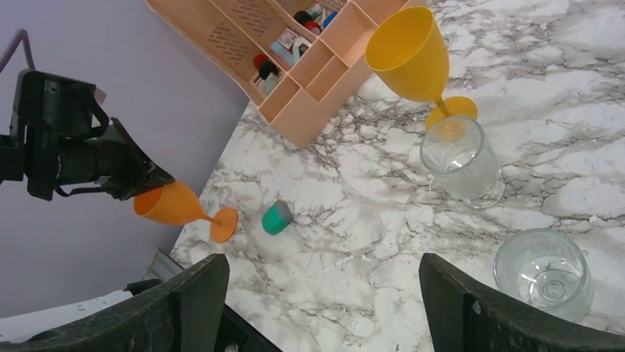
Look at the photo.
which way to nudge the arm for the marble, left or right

right

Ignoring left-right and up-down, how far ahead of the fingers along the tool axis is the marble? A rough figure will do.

Still 275 mm.

